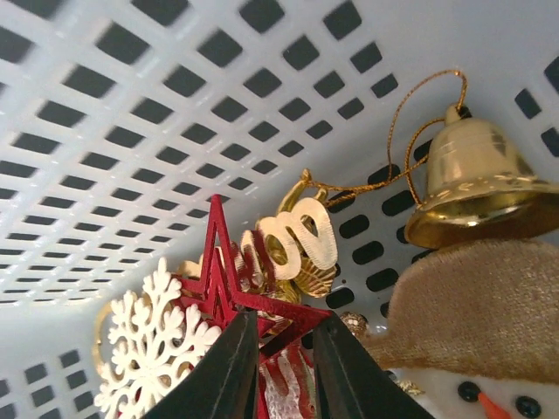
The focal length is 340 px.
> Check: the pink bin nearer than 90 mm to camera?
I can't find the pink bin in this picture.
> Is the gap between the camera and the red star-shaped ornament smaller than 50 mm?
Nope.
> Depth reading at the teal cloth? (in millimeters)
I don't see any teal cloth in this image.
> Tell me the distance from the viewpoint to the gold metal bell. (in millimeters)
I'd say 72 mm.
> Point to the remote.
This photo doesn't show any remote.
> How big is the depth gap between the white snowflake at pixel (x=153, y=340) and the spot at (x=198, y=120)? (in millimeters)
The gap is 49 mm.
